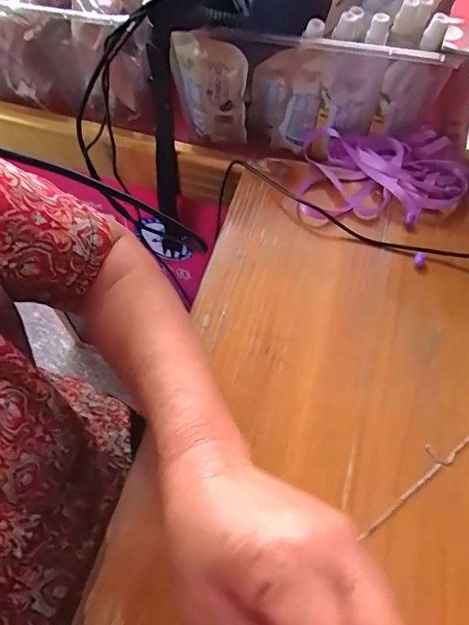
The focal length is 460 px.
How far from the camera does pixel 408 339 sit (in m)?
0.363

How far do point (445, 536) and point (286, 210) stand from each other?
29.8cm

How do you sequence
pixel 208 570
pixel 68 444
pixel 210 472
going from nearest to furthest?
1. pixel 208 570
2. pixel 210 472
3. pixel 68 444

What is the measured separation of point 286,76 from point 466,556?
17.33 inches

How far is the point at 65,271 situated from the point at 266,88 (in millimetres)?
323

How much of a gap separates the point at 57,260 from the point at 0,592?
21.4 cm

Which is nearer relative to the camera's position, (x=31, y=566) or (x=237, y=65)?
(x=31, y=566)

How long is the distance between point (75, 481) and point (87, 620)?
0.121 meters

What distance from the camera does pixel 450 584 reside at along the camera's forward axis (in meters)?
0.282

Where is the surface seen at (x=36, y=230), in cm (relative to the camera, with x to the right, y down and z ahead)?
(-12.0, -5.0, 28.1)

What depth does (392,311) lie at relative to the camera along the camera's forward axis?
377 mm

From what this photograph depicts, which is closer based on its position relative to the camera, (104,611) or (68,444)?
(104,611)

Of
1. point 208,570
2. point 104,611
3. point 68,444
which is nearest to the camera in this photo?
point 208,570

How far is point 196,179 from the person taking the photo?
1.769 ft

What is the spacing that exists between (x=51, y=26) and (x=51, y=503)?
0.489 metres

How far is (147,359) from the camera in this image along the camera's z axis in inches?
10.85

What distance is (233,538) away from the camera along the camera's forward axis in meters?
0.176

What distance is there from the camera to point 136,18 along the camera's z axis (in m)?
0.415

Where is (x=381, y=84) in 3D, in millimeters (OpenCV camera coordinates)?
(142, -220, 441)

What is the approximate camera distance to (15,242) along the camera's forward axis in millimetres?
271

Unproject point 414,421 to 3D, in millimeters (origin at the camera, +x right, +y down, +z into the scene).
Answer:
(126, 76, 324)

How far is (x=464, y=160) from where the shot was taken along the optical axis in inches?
17.43

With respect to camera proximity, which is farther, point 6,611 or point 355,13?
point 355,13
